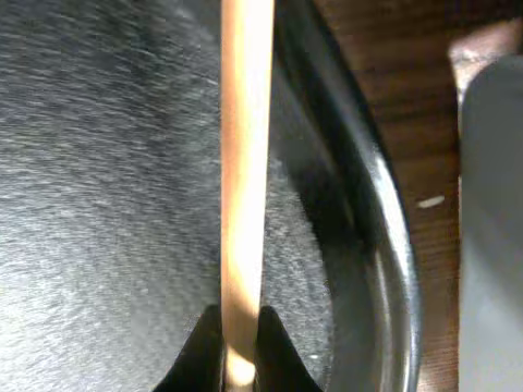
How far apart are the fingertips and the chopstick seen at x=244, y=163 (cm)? Around 5.2 cm to the chopstick seen at x=244, y=163.
